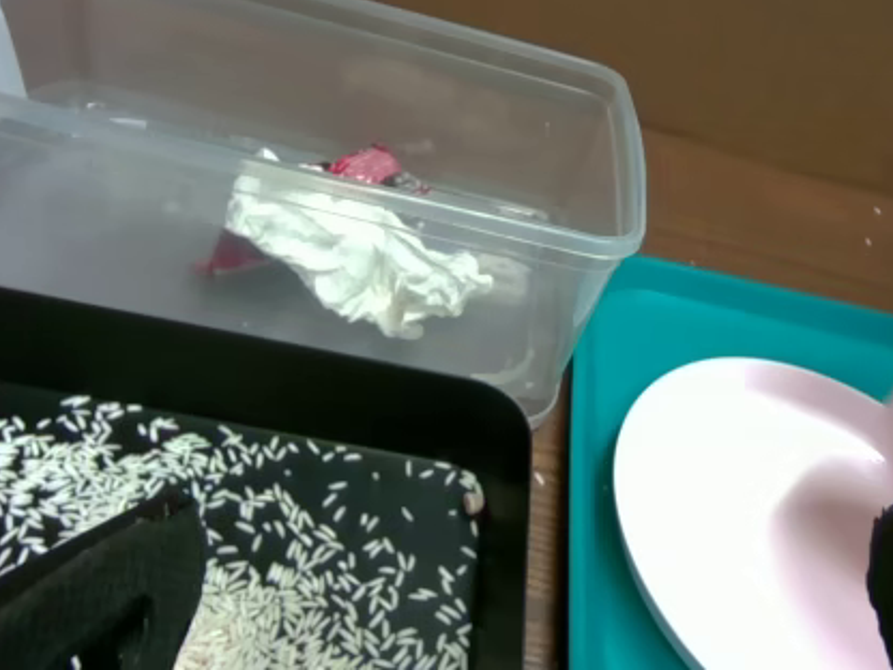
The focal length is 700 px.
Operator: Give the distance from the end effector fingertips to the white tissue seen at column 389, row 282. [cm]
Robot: about 19.0 centimeters
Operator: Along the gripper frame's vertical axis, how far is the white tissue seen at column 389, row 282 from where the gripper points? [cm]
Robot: 4.7 centimeters down
